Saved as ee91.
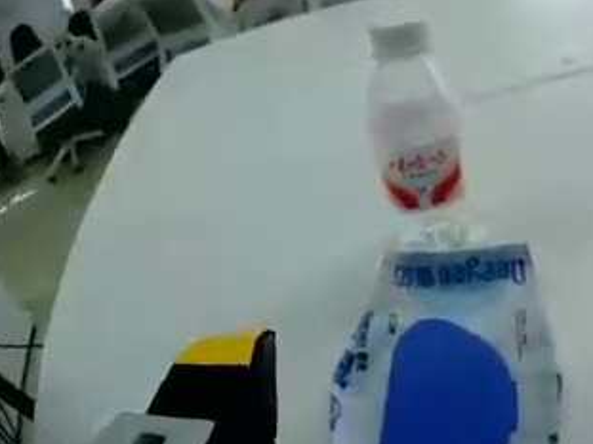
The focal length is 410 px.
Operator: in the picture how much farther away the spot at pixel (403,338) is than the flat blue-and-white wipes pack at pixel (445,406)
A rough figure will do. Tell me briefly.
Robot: Around 39 mm deeper.
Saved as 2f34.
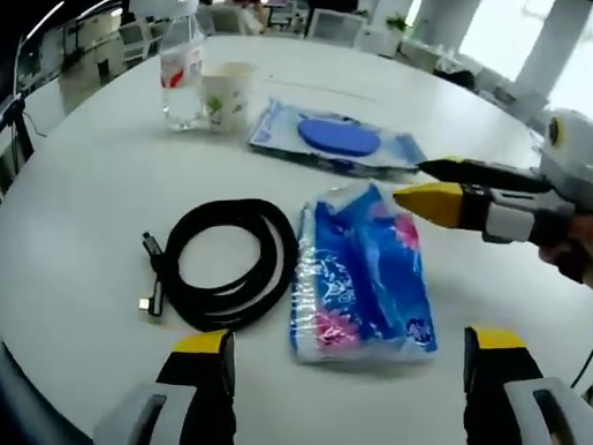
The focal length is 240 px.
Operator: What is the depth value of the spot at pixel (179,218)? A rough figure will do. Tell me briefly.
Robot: About 204 mm from the camera.
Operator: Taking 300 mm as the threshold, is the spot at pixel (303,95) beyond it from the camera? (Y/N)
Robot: Y
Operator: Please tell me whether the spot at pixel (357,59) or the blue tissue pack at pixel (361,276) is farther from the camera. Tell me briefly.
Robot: Farther: the spot at pixel (357,59)
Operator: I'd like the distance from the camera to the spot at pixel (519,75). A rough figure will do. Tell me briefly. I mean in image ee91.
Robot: I'd say 430 mm.
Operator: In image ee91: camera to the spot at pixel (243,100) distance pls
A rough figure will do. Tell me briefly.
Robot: 615 mm from the camera.
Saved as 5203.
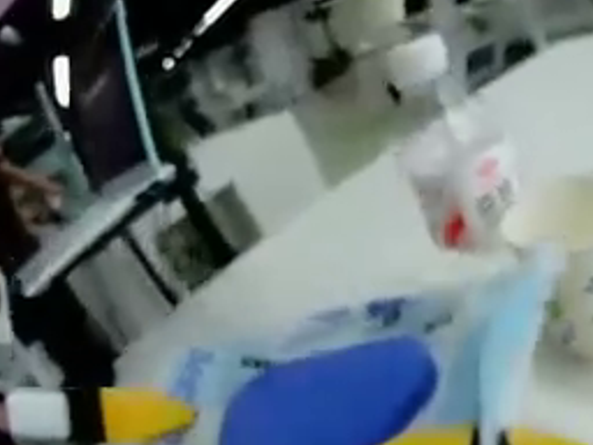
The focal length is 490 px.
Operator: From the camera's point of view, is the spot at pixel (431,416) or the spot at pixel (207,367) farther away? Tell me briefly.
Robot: The spot at pixel (207,367) is further.
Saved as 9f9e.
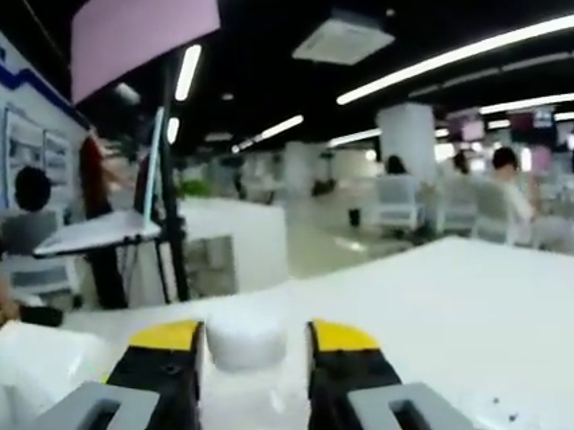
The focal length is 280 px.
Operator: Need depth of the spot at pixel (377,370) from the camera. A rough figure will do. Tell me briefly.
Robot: About 72 mm from the camera.
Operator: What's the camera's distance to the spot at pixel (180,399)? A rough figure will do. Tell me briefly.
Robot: The spot at pixel (180,399) sits about 56 mm away.
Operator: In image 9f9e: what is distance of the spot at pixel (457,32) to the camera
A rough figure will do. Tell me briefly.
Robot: Depth: 2677 mm.
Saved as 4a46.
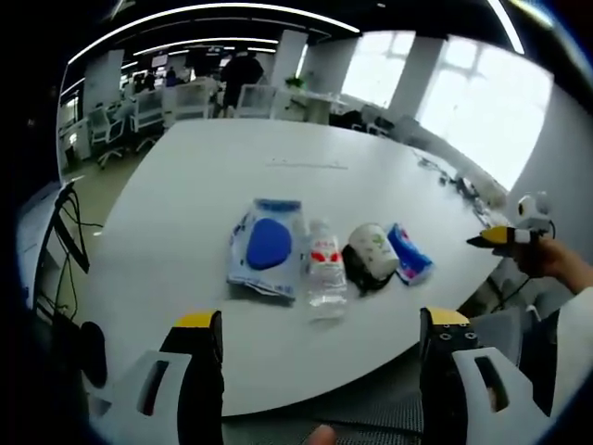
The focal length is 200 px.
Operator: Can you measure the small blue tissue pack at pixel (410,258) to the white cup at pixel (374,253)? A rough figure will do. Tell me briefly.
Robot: roughly 127 mm
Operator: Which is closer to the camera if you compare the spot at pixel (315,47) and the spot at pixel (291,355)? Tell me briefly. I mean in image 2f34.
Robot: The spot at pixel (291,355) is closest.
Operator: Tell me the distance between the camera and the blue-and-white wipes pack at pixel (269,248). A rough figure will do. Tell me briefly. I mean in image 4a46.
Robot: 324 mm.
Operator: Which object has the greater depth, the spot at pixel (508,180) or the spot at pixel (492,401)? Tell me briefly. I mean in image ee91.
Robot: The spot at pixel (508,180) is deeper.
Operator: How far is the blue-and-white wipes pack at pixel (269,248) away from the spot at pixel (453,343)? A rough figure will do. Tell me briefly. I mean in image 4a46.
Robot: It's about 298 mm.
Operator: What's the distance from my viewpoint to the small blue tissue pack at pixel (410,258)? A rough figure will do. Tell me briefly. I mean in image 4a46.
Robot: Looks like 375 mm.
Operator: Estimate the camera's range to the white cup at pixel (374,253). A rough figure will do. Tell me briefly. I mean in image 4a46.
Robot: That's 305 mm.
